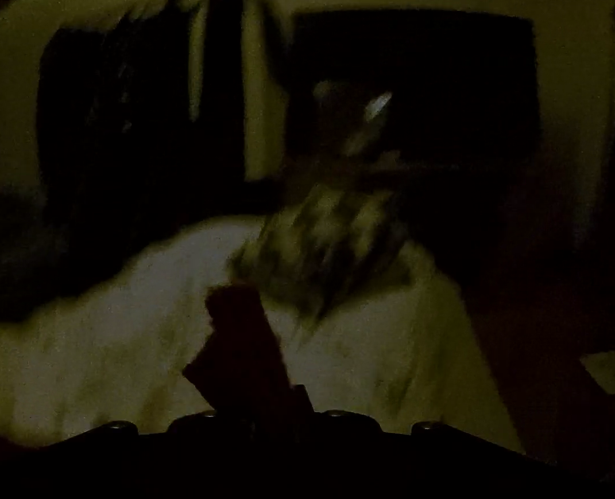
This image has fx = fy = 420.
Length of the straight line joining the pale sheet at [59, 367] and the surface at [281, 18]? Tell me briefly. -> 1.89 metres
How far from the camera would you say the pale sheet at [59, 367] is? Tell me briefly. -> Roughly 0.46 metres from the viewpoint.
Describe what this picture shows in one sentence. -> A dim, blurry view from above a dark gripper shows a dark red object in front of a pale, cloth-like surface with a patterned light-and-dark item on it, and large dark shapes against the wall behind.
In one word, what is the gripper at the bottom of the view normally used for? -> grasping
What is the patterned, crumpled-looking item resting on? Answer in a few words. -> a pale cloth-covered surface
